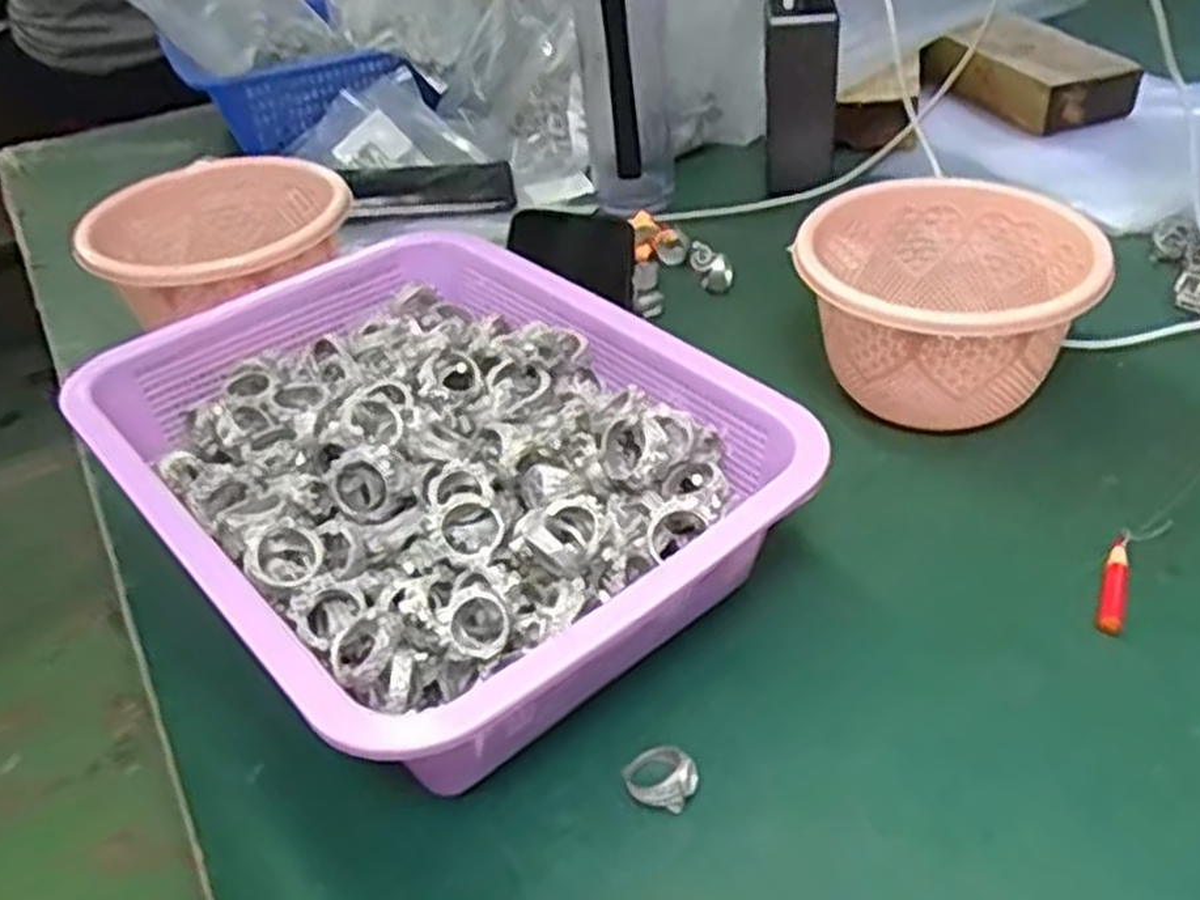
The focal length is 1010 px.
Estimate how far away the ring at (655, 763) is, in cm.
37.0
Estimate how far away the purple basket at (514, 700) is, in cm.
46.1
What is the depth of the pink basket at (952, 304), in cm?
53.3
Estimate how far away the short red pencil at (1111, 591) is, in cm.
43.0
